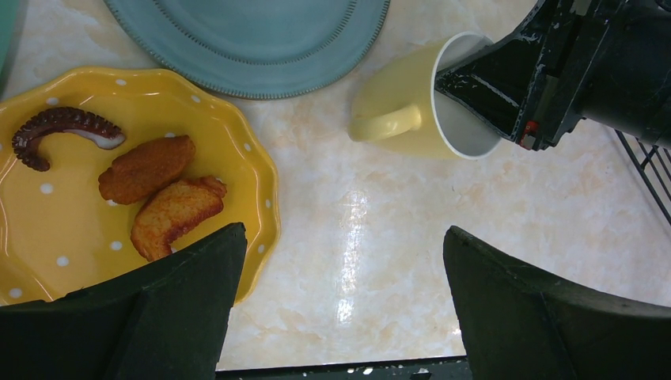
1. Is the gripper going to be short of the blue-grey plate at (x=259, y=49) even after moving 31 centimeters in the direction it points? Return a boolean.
false
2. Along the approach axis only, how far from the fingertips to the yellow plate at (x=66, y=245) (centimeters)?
About 4 centimeters.
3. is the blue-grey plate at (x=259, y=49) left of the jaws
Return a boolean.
true
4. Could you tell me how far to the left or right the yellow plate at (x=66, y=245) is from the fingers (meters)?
Estimate: 0.19 meters to the left.
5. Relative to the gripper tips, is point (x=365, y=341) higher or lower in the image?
Point (x=365, y=341) is lower in the image.
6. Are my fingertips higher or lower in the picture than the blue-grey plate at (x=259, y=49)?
In the picture, the fingertips appear lower than the blue-grey plate at (x=259, y=49).
